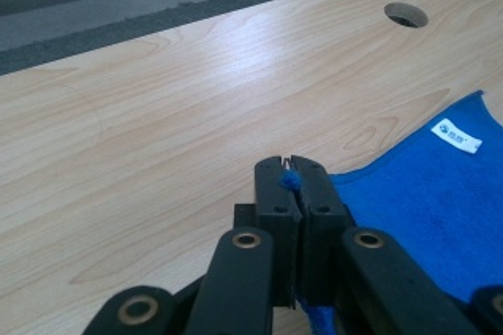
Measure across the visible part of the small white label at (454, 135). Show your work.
Physical size ~ 3.4 cm
Endpoints: (437, 124), (476, 149)
Size in pixels = sqrt((476 - 437)**2 + (149 - 124)**2) = 46 px
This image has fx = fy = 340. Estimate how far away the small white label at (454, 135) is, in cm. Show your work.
Distance from the camera = focal length * physical size / size in pixels = 340 * 3.4 / 46 = 25.1 cm
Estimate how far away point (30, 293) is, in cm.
17.6
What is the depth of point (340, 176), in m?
0.235
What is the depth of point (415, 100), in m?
0.293
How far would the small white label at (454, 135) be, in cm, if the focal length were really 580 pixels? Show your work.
Distance from the camera = focal length * physical size / size in pixels = 580 * 3.4 / 46 = 42.9 cm
